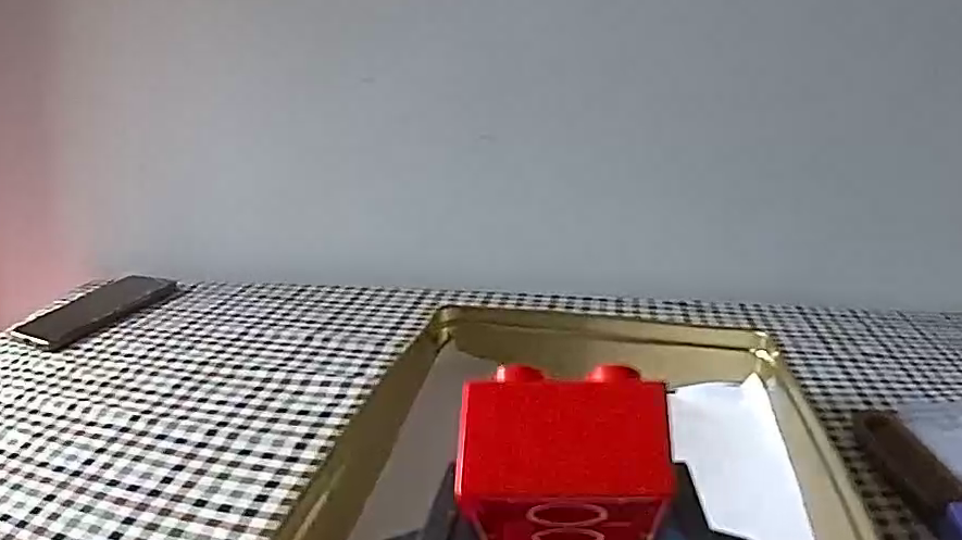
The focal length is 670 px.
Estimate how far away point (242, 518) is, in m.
0.259
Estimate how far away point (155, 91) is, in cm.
52.9
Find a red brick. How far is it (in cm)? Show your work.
Location: (565, 469)
Opposite edges: (455, 472), (674, 472)
Size in pixels = 674 − 455 = 219 px
Physical size ≈ 3.1 cm
Depth = focal length × physical size / size in pixels = 670 × 3.1 / 219 = 9.5 cm
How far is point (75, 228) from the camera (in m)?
0.570
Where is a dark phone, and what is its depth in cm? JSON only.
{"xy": [96, 312], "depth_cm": 45.2}
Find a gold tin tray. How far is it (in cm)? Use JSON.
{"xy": [846, 529], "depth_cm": 22.1}
